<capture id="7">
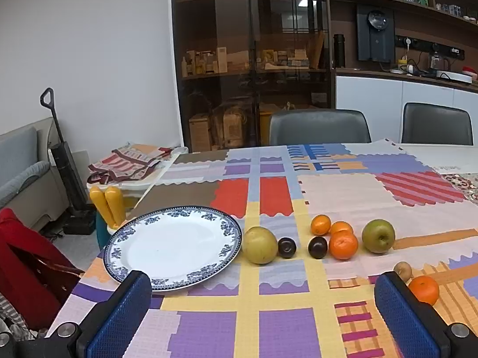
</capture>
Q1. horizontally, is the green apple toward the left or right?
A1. Right.

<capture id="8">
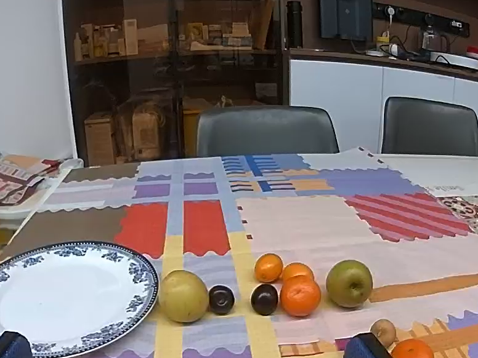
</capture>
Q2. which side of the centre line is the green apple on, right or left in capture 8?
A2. Right.

